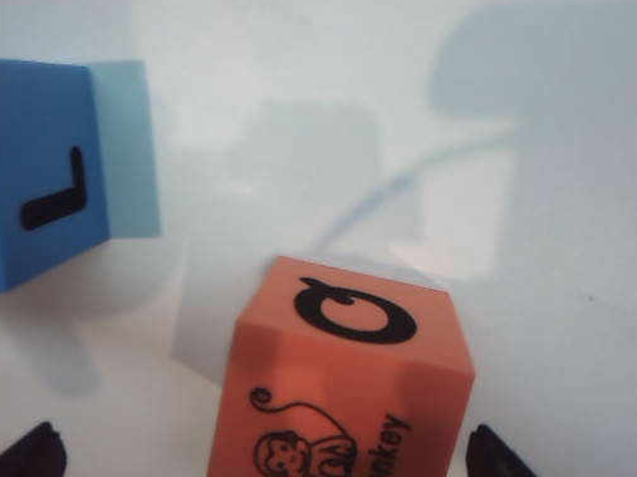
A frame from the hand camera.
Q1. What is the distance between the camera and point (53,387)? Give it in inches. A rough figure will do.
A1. 7

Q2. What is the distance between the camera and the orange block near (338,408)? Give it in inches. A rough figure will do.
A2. 5

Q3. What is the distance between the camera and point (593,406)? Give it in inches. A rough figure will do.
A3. 7

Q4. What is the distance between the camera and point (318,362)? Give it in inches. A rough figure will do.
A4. 5

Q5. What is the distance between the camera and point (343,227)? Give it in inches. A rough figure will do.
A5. 6

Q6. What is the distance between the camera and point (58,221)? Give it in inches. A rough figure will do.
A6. 6

